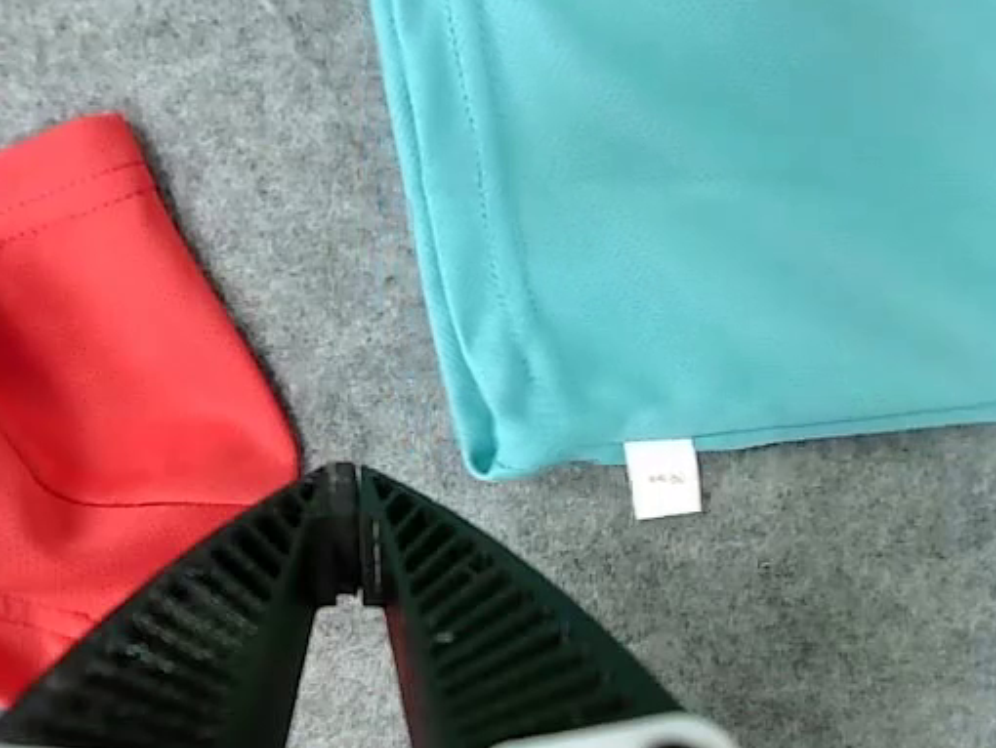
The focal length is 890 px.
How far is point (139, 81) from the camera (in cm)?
19.8
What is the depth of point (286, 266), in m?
0.21
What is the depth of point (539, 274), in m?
0.20
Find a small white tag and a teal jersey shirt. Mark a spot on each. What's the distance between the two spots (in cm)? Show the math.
Small white tag: at (663, 467), depth: about 21.2 cm
Teal jersey shirt: at (719, 129), depth: about 19.9 cm
Gap across the image: about 7.8 cm
Depth gap = 21.2 - 19.9 = 1.3 cm
Distance = sqrt(gap across the image^2 + depth gap^2) = sqrt(7.8^2 + 1.3^2) = 7.9 cm
